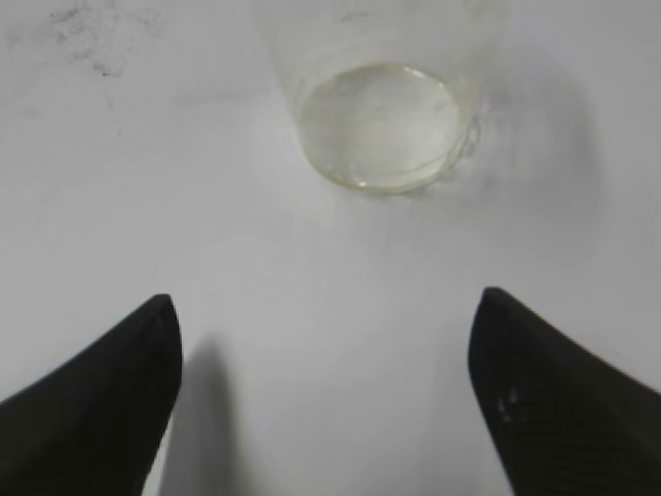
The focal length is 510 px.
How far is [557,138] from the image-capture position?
0.505ft

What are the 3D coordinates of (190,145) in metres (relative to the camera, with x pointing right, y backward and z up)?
(-0.046, -0.164, 0.027)

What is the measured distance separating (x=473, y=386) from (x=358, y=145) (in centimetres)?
7.8

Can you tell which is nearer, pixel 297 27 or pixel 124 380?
pixel 124 380

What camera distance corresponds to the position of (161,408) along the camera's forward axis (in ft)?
0.35

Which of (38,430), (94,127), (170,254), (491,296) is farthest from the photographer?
(94,127)

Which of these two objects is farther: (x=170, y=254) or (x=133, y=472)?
(x=170, y=254)

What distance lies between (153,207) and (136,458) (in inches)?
3.03

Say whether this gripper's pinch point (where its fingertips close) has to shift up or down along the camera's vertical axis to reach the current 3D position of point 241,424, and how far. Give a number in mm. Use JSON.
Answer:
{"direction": "down", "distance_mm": 20}

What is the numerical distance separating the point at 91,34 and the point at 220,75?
60 mm

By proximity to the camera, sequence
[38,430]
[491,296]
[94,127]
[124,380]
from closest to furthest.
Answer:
[38,430] < [124,380] < [491,296] < [94,127]

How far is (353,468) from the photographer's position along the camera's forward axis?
111 millimetres

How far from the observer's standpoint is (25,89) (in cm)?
18.4

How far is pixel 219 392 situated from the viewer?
122 millimetres

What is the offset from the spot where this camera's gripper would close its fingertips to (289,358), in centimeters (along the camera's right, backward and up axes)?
(-0.9, -0.4, -0.6)

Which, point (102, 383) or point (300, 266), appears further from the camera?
point (300, 266)

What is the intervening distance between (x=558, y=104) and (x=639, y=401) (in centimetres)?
10.9

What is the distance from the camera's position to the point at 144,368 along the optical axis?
9.7 centimetres

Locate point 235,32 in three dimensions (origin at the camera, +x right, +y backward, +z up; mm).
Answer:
(-36, -192, 74)

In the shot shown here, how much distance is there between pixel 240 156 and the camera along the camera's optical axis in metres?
0.16

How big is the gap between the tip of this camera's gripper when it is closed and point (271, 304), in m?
0.02

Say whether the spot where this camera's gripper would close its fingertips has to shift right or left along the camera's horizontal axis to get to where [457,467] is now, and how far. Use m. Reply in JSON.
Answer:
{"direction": "right", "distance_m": 0.028}

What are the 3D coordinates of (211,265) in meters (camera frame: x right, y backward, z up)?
(-0.034, -0.140, -0.010)

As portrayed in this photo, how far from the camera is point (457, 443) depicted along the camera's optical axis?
0.11 m

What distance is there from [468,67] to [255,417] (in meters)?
0.13

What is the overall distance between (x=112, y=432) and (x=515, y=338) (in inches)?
2.94

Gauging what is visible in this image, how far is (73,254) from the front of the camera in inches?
5.73
